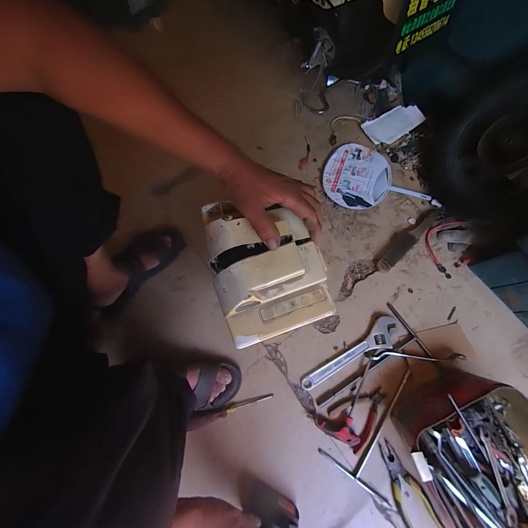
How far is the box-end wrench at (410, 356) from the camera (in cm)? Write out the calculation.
Edges: (371, 354), (466, 357)
Real size across the view ≈ 23.1 cm
Apparent size = √((466 - 371)² + (357 - 354)²) = 95 px
Focal length ≈ 250 px
Distance = focal length × real size / apparent size = 250 × 23.1 / 95 = 60.8 cm
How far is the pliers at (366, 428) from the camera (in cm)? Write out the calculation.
Edges: (382, 392), (345, 443)
Real size across the view ≈ 15.0 cm
Apparent size = √((382 - 345)² + (443 - 392)²) = 63 px
Distance = focal length × real size / apparent size = 250 × 15.0 / 63 = 59.5 cm
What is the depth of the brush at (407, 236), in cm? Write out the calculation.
Edges: (376, 269), (437, 208)
Real size across the view ≈ 24.1 cm
Apparent size = √((437 - 376)² + (269 - 208)²) = 86 px
Distance = focal length × real size / apparent size = 250 × 24.1 / 86 = 70.1 cm
